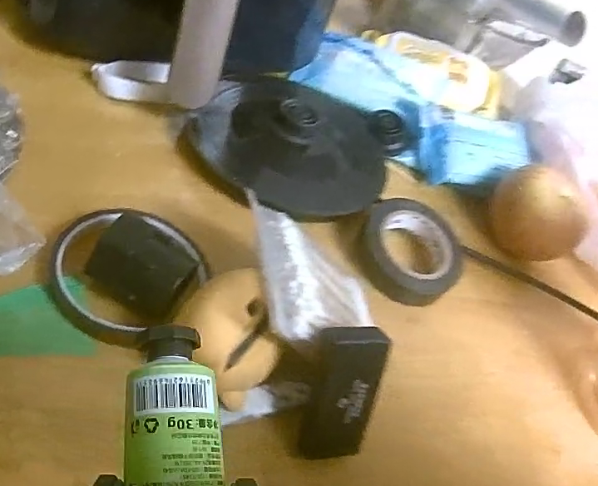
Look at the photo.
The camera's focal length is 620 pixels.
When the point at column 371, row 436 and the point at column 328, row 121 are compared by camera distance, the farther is the point at column 328, row 121.
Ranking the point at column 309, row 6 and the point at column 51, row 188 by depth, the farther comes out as the point at column 309, row 6.
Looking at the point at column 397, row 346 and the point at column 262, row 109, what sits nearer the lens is the point at column 397, row 346.
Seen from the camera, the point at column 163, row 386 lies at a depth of 5.8 inches.
